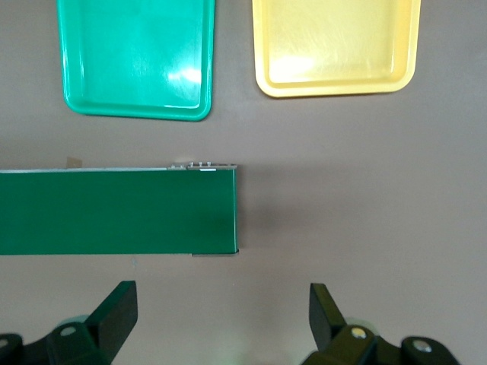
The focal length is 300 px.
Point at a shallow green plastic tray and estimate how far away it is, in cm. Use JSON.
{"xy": [138, 56], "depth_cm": 51.0}
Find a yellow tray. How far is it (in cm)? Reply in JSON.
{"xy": [318, 47], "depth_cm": 50.4}
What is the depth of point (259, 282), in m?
0.606
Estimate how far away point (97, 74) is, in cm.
51.6
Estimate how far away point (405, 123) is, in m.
0.533
